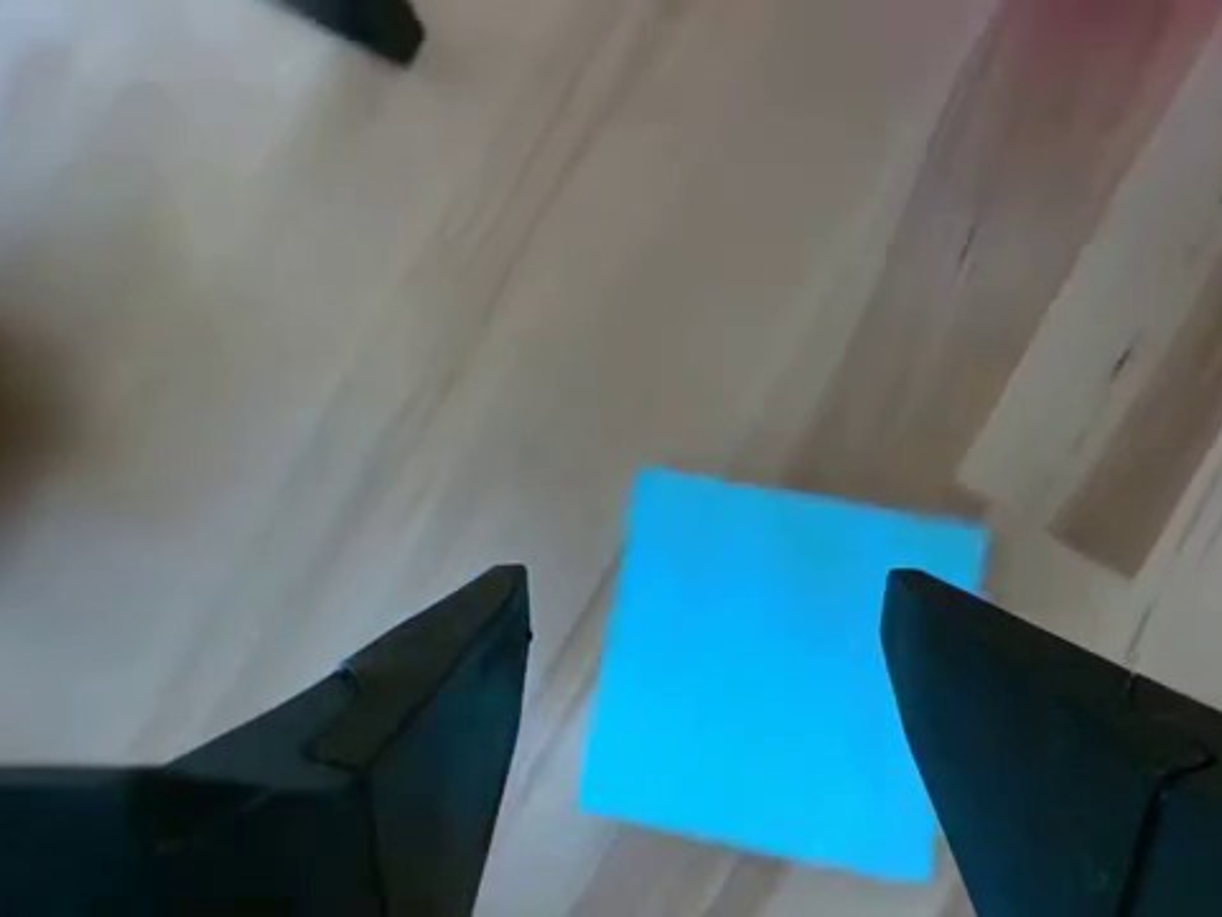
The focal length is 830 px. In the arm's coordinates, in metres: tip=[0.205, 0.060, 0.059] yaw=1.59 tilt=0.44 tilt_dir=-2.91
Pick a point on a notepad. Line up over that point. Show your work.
Notepad: at (782, 666)
Spot straight below the gripper: (727, 583)
Gap right in the picture ≈ 0.011 m
Gap up in the picture ≈ -0.017 m
Picture right, in the arm's axes = (cos(yaw), sin(yaw)) = (cos(1.59), sin(1.59)) = (-0.019, 1.000)
Picture up, in the arm's axes = (-sin(yaw), cos(yaw)) = (-1.000, -0.019)
Move = gap right · picture right + gap up · picture up = 0.011 · (-0.019, 1.000) + (-0.017) · (-1.000, -0.019) = (0.017, 0.011) m
Goal = tip + move = (0.205, 0.060) + (0.017, 0.011) = (0.222, 0.071) m
Distance to move = √(0.017² + 0.011²) = 0.02025 m
Already lined up (within 0.02 m)? 0.02025 ≥ 0.02, so no
